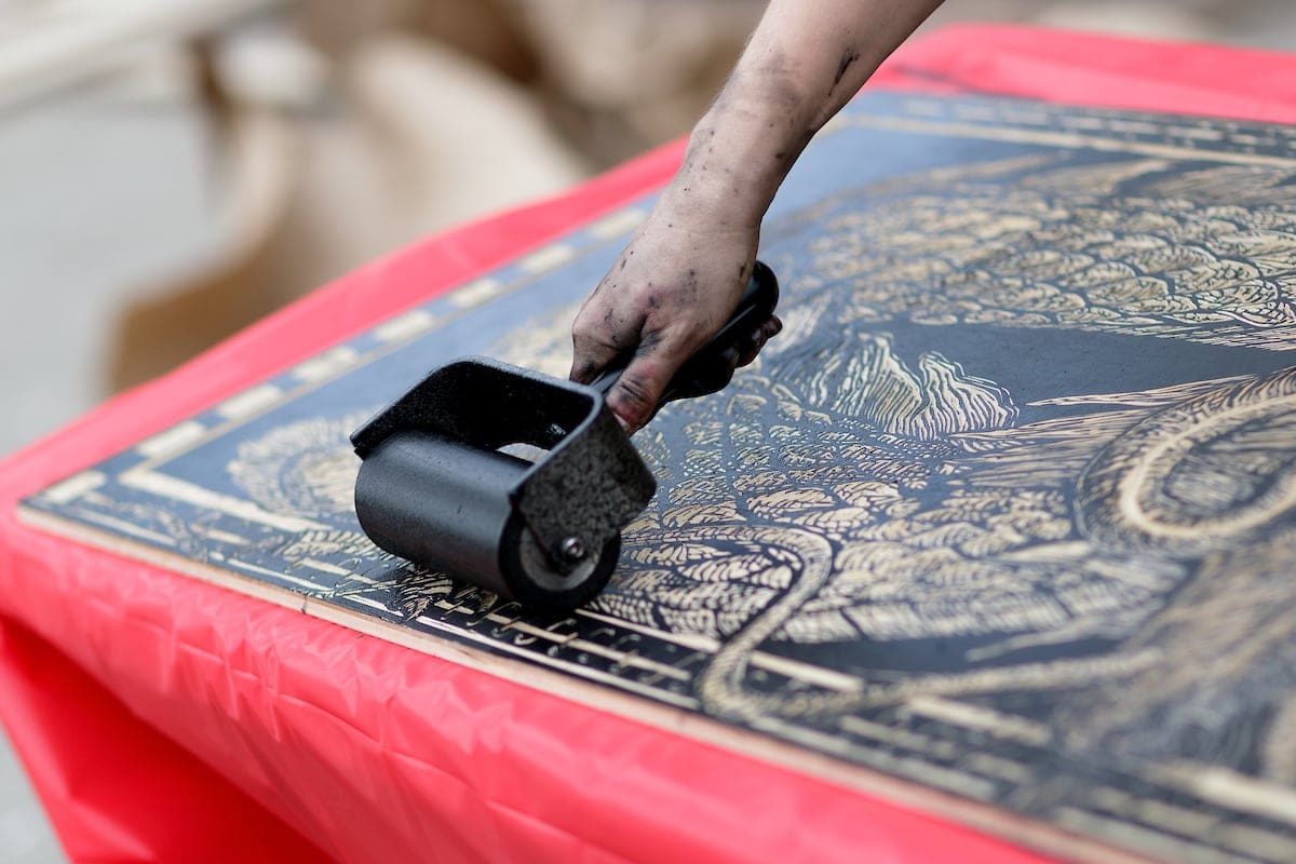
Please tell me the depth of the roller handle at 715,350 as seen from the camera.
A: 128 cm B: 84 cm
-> B
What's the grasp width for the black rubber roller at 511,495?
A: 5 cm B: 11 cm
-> B
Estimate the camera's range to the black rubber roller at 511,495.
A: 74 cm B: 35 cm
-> A
